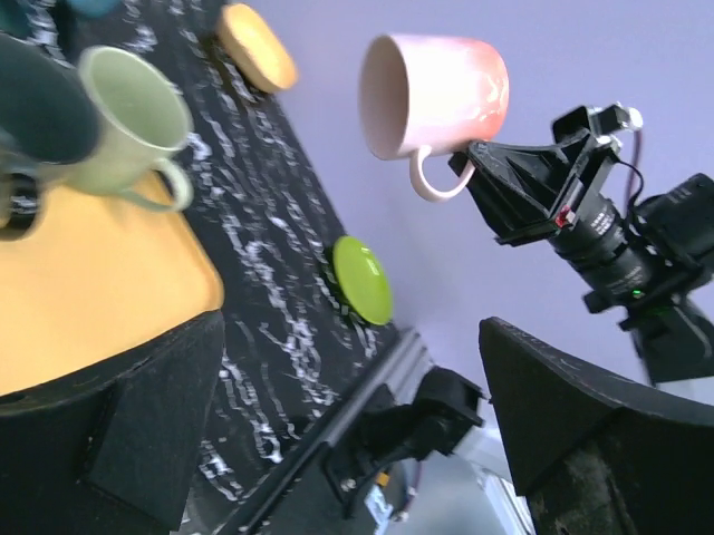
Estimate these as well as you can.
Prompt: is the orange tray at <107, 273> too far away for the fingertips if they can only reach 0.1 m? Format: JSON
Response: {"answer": true}

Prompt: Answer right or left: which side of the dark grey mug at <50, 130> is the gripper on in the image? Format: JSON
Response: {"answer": "right"}

